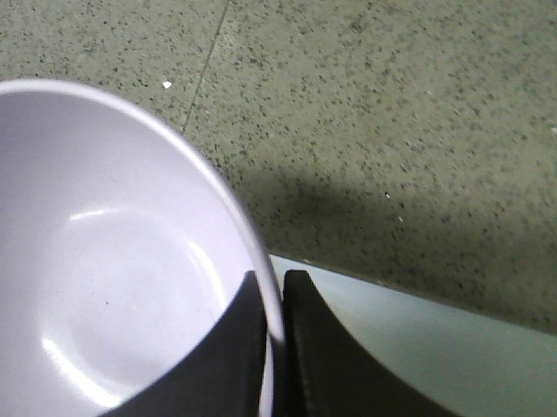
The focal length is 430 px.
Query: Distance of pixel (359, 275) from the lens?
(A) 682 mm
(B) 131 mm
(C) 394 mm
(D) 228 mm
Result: (D) 228 mm
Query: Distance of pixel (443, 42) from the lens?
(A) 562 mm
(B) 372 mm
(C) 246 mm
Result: (C) 246 mm
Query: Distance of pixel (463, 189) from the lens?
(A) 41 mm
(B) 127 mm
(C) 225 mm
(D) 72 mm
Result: (C) 225 mm
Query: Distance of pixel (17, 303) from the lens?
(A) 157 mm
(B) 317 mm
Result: (A) 157 mm
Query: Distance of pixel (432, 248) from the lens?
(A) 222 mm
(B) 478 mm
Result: (A) 222 mm
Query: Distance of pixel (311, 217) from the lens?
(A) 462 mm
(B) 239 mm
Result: (B) 239 mm
